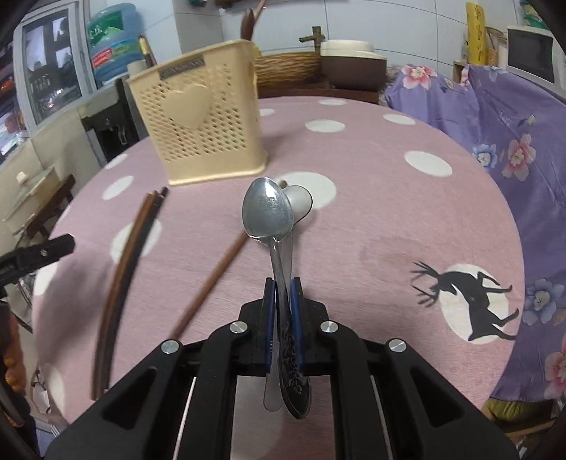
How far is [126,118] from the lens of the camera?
2.200ft

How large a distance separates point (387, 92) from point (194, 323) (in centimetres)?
81.6

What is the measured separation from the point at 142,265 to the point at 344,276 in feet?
0.567

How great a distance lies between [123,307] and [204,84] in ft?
0.714

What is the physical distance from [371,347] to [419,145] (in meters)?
0.330

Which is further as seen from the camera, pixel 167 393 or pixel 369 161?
pixel 369 161

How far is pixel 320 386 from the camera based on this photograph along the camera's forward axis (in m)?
0.097

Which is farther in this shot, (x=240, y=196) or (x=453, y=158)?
(x=453, y=158)

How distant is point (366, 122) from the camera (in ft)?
1.195

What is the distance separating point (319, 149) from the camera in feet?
0.948

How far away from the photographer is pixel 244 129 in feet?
0.706

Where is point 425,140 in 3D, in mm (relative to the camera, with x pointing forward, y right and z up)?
(298, 243, 151)

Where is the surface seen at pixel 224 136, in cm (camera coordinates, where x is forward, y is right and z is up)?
(22.1, -6.3, 10.1)

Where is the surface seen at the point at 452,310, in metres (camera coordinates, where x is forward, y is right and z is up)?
(0.111, 0.115, -0.055)

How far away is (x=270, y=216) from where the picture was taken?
146 mm

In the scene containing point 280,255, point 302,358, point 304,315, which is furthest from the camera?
point 280,255

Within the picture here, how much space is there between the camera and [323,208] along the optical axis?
19.9cm

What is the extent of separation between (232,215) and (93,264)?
0.176m

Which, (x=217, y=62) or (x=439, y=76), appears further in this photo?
(x=439, y=76)

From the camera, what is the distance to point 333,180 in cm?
22.9

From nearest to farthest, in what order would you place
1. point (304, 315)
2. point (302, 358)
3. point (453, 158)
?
point (302, 358), point (304, 315), point (453, 158)

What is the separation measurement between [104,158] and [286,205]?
1.227m

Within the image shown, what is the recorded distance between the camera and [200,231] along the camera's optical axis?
19.6 cm
